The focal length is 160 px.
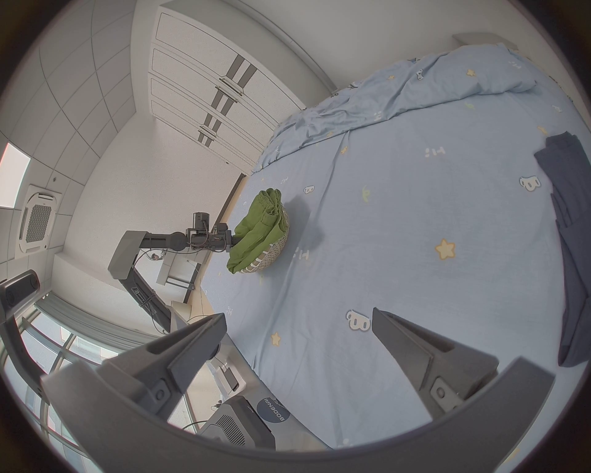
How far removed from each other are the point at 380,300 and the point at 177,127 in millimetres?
2652

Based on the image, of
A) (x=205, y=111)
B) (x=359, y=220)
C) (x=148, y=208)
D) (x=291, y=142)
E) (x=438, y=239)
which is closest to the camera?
(x=438, y=239)

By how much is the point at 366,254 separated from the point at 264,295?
334mm

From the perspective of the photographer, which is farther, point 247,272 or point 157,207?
point 157,207

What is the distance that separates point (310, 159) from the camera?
0.654 m

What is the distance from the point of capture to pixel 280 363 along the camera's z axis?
330 mm

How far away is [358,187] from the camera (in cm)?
39.7

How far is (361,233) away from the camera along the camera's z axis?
0.339m

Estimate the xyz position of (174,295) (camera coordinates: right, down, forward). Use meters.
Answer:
(-2.403, 1.174, 2.631)

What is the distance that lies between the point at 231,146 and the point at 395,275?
2.141m

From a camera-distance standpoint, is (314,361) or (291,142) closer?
(314,361)

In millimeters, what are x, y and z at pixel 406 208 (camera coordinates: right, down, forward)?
(231, -60, 284)

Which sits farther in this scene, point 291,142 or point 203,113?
point 203,113

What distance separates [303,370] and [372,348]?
16.5 centimetres

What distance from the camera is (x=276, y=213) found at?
17.69 inches

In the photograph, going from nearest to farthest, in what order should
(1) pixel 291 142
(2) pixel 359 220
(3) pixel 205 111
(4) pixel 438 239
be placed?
(4) pixel 438 239, (2) pixel 359 220, (1) pixel 291 142, (3) pixel 205 111

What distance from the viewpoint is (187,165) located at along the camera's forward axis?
277.8 centimetres

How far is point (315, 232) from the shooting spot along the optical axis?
442mm

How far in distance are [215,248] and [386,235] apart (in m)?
0.482

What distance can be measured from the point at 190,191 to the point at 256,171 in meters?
2.591

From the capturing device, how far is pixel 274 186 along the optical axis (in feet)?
2.597

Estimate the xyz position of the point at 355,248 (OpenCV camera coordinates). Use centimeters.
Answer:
(13.2, 2.6, 33.6)

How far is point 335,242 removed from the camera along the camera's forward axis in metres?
0.380
